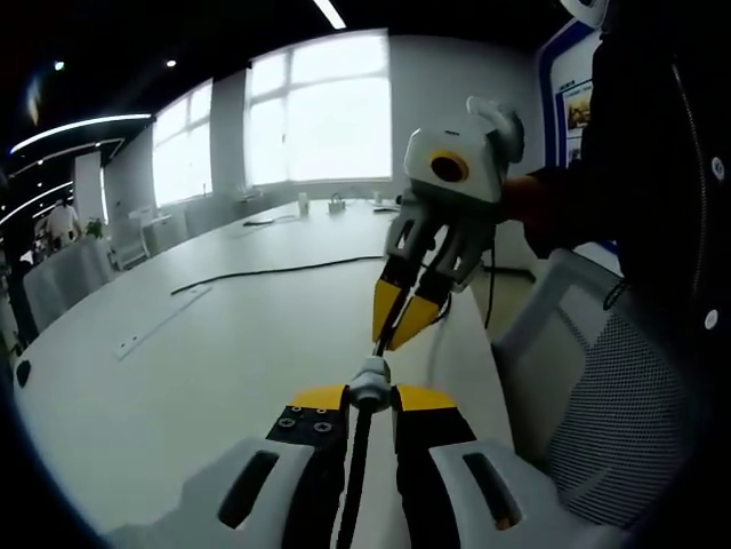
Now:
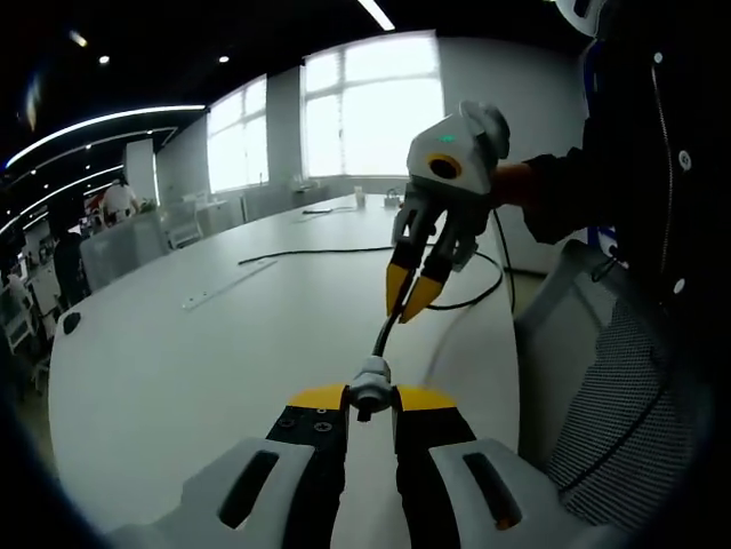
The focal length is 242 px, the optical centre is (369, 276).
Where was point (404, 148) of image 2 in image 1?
[350, 150]
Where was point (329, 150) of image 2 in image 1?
[272, 156]
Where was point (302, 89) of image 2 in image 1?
[247, 93]
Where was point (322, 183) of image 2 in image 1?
[265, 191]
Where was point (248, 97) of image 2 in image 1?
[193, 104]
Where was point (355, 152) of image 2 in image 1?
[299, 158]
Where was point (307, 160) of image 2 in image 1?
[251, 168]
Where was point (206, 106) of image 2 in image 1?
[152, 115]
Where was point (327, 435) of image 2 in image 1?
on the gripper
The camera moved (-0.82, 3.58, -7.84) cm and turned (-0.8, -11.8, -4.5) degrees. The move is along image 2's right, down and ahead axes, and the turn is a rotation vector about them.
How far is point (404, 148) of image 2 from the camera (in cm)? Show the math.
Match in image 1: (350, 150)
Lens distortion: too large to triangulate
Depth by eye ≈ 231.8 cm
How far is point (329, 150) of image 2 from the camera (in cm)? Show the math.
Match in image 1: (272, 156)
Lens distortion: too large to triangulate
Depth by eye ≈ 269.5 cm
